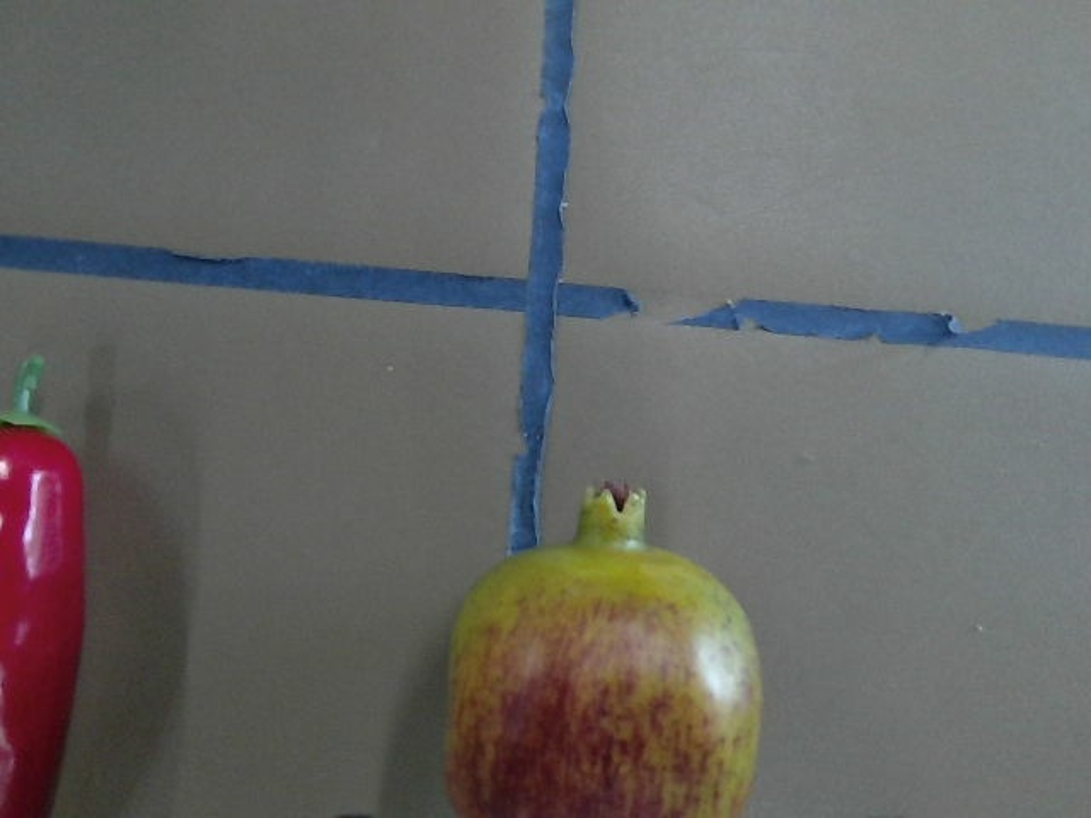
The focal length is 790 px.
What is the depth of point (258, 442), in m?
0.227
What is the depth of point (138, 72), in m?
0.238
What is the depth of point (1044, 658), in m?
0.231
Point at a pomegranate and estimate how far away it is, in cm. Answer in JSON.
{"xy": [606, 682], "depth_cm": 15.3}
